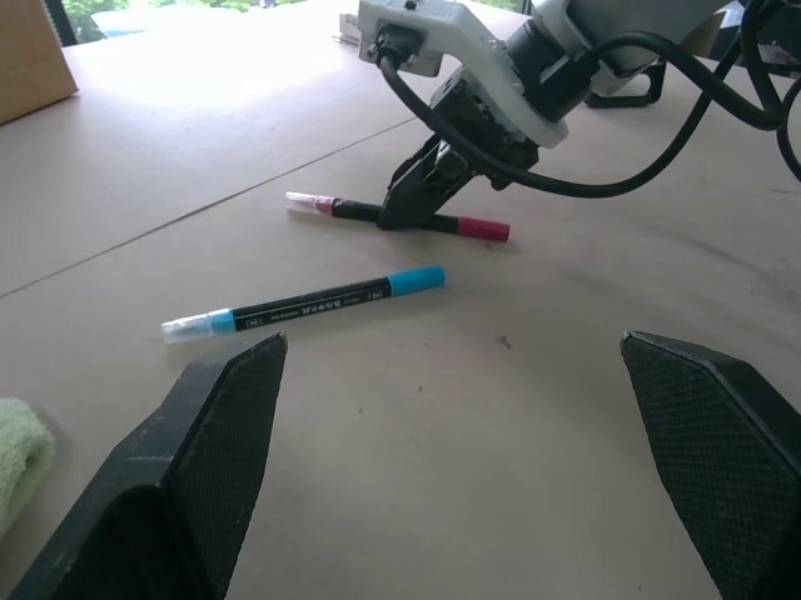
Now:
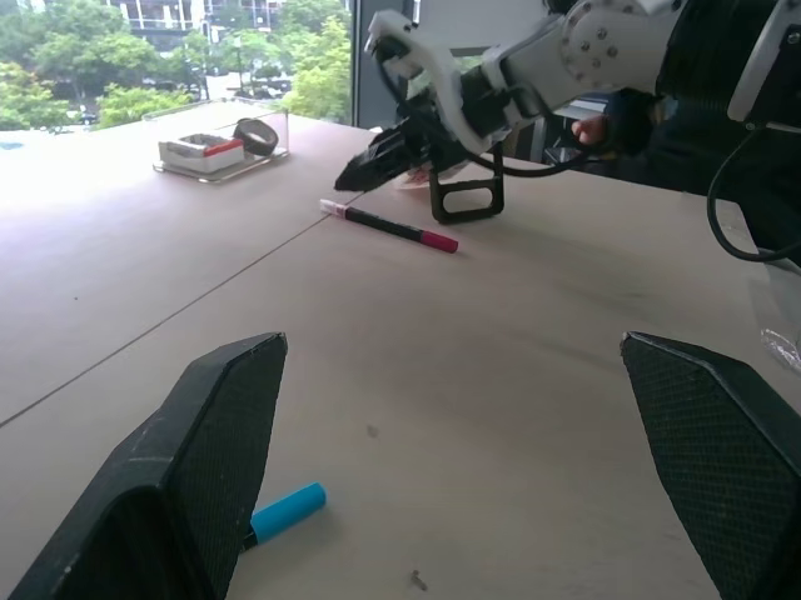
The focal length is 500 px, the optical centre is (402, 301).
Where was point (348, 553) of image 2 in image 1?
[455, 322]
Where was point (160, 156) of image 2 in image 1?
[339, 27]
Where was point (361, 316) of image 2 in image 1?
hidden
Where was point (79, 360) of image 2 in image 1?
[269, 173]
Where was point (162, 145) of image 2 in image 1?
[342, 16]
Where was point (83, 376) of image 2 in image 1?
[271, 184]
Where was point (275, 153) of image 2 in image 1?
hidden
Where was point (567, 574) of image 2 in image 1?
hidden
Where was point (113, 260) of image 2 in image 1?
[295, 109]
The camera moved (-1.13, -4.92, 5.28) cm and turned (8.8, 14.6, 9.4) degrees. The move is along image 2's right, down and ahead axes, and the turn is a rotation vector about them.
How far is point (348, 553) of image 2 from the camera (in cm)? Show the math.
In image 1: (455, 322)
Lens distortion: small
Without the rotation = (455, 322) rotated by (-8.8, -14.6, -9.4) degrees = (336, 402)
Parallax in y = 402 - 553 = -151 px
Pixels from centre = 402 - 301 = 101 px
Depth = (focal length × move down - pixels from centre × move ahead) / parallax = (500 × (-4.92) - 101 × 5.28) / (-151) = (-2460 - 533.28) / (-151) = -2993.28 / (-151) = 19.8 cm
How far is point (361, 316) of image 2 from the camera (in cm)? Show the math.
In image 1: hidden, so can't triangulate
Depth ≈ 33.6 cm
